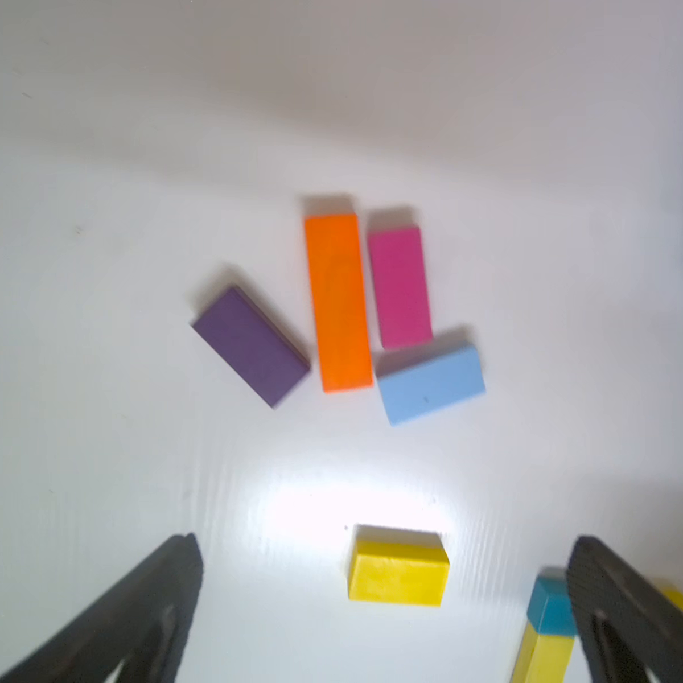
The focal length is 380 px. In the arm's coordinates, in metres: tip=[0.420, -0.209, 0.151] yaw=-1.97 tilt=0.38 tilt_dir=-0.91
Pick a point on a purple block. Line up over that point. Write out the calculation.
Purple block: at (231, 325)
Going straight down, the gripper lands at: (341, 399)
Error right in the picture ≈ -0.056 m
Error up in the picture ≈ 0.044 m
Picture right, in the arm's axes = (cos(yaw), sin(yaw)) = (cos(-1.97), sin(-1.97)) = (-0.389, -0.921)
Picture up, in the arm's axes = (-sin(yaw), cos(yaw)) = (0.921, -0.389)
Move = error right · picture right + error up · picture up = -0.056 · (-0.389, -0.921) + 0.044 · (0.921, -0.389) = (0.062, 0.034) m
Goal = tip + move = (0.420, -0.209) + (0.062, 0.034) = (0.482, -0.175) m
Distance to move = √(0.062² + 0.034²) = 0.071 m
Lined up before moving (within 0.02 m)? 0.071 ≥ 0.02, so no
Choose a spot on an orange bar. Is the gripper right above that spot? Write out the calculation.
Orange bar: at (334, 252)
Going straight down, the gripper lands at: (341, 399)
Error right in the picture ≈ -0.004 m
Error up in the picture ≈ 0.079 m
Picture right, in the arm's axes = (cos(yaw), sin(yaw)) = (cos(-1.97), sin(-1.97)) = (-0.389, -0.921)
Picture up, in the arm's axes = (-sin(yaw), cos(yaw)) = (0.921, -0.389)
Move = error right · picture right + error up · picture up = -0.004 · (-0.389, -0.921) + 0.079 · (0.921, -0.389) = (0.074, -0.027) m
Goal = tip + move = (0.420, -0.209) + (0.074, -0.027) = (0.494, -0.236) m
Distance to move = √(0.074² + (-0.027)²) = 0.079 m
Lined up (within 0.02 m)? 0.079 ≥ 0.02, so no
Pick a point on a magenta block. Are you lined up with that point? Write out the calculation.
Magenta block: at (394, 247)
Going straight down, the gripper lands at: (341, 399)
Error right in the picture ≈ 0.028 m
Error up in the picture ≈ 0.081 m
Picture right, in the arm's axes = (cos(yaw), sin(yaw)) = (cos(-1.97), sin(-1.97)) = (-0.389, -0.921)
Picture up, in the arm's axes = (-sin(yaw), cos(yaw)) = (0.921, -0.389)
Move = error right · picture right + error up · picture up = 0.028 · (-0.389, -0.921) + 0.081 · (0.921, -0.389) = (0.064, -0.057) m
Goal = tip + move = (0.420, -0.209) + (0.064, -0.057) = (0.484, -0.266) m
Distance to move = √(0.064² + (-0.057)²) = 0.086 m
Lined up (within 0.02 m)? 0.086 ≥ 0.02, so no
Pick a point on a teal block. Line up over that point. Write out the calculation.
Teal block: at (550, 615)
Going straight down, the gripper lands at: (341, 399)
Error right in the picture ≈ 0.136 m
Error up in the picture ≈ -0.143 m
Picture right, in the arm's axes = (cos(yaw), sin(yaw)) = (cos(-1.97), sin(-1.97)) = (-0.389, -0.921)
Picture up, in the arm's axes = (-sin(yaw), cos(yaw)) = (0.921, -0.389)
Move = error right · picture right + error up · picture up = 0.136 · (-0.389, -0.921) + (-0.143) · (0.921, -0.389) = (-0.185, -0.070) m
Goal = tip + move = (0.420, -0.209) + (-0.185, -0.070) = (0.235, -0.279) m
Distance to move = √((-0.185)² + (-0.070)²) = 0.198 m
Lined up before moving (within 0.02 m)? 0.198 ≥ 0.02, so no
